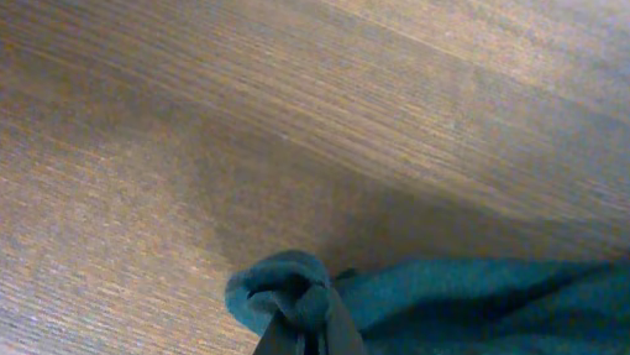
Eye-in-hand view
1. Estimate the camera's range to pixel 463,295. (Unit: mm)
Somewhere near 227 mm.
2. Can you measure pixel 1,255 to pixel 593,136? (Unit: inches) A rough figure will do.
That's roughly 14 in.
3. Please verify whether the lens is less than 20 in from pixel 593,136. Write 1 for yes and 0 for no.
1
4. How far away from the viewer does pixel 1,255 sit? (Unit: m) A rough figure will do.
That's 0.20 m.
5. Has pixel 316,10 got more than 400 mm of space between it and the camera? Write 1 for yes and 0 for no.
0
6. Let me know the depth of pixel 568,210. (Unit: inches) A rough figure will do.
Maybe 10 in.
